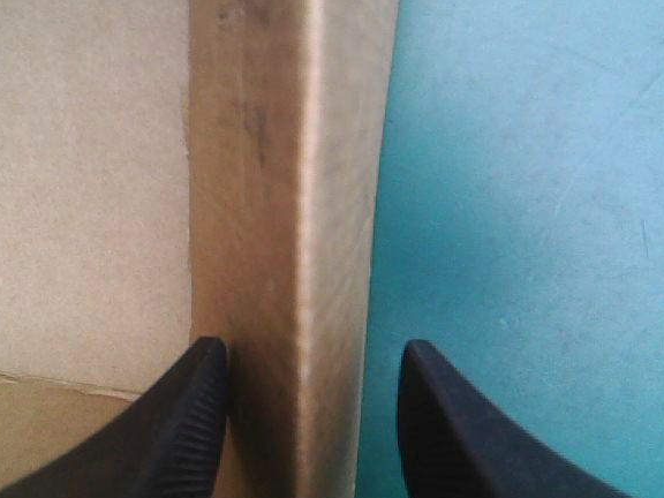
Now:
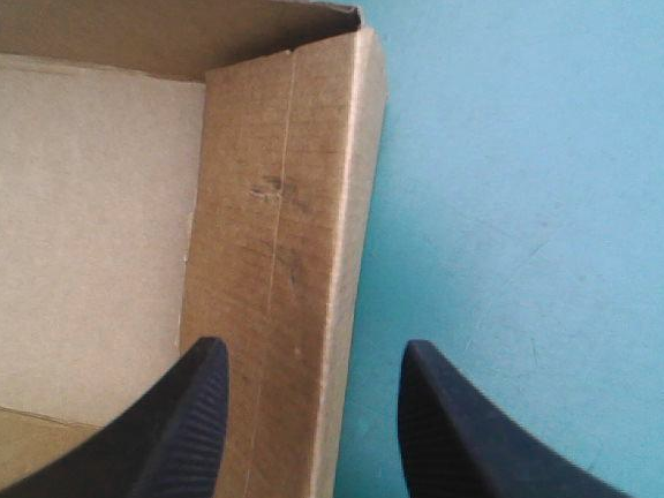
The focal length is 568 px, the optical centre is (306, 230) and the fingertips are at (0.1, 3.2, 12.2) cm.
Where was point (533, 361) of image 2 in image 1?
[643, 253]
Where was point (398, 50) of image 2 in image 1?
out of view
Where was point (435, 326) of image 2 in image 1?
[491, 216]
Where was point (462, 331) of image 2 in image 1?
[534, 219]
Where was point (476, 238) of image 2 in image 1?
[552, 75]
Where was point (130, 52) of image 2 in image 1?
out of view
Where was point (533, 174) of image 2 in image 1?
out of view
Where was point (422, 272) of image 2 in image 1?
[469, 138]
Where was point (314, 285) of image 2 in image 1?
[281, 166]
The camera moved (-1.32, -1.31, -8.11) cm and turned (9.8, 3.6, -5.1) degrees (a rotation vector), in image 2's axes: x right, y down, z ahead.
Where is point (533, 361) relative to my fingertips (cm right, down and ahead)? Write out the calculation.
Same point in image 1: (643, 253)
Lens distortion: small
With the camera's turn undone = (643, 253) rotated by (-9.8, -3.6, 5.1) degrees = (597, 378)
Shift in x = 597 − 533 = 64 px
Pixels from centre = 597 − 306 = 291 px
Depth = (focal length × move right − pixels from centre × move ahead) / shift = (568 × (-1.32) − 291 × (-8.11)) / 64 = (-749.76 − (-2360.01)) / 64 = 1610.25 / 64 = 25.2 cm
Right of the camera = (x − centre x) × depth / focal length = (533 − 306) × 25.2 / 568 = 10.1 cm
Down from the camera = (y − centre y) × depth / focal length = (361 − 230) × 25.2 / 568 = 5.8 cm
Offset = (right, down, depth) − fingertips = (10.1, 5.8, 25.2) − (0.1, 3.2, 12.2) = (10.0, 2.6, 13.0) cm
Is that point where the fingertips would close? no
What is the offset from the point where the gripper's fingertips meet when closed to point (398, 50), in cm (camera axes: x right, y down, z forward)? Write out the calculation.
Same point in image 1: out of view, so can't triangulate
Estimated depth ≈ 26.5 cm
Right of the camera = (x − centre x) × depth / focal length = (398 − 306) × 26.5 / 568 = 4.3 cm
Down from the camera = (y − centre y) × depth / focal length = (50 − 230) × 26.5 / 568 = -8.4 cm
Offset = (right, down, depth) − fingertips = (4.3, -8.4, 26.5) − (0.1, 3.2, 12.2) = (4.2, -11.6, 14.3) cm
Is that point where the fingertips would close? no
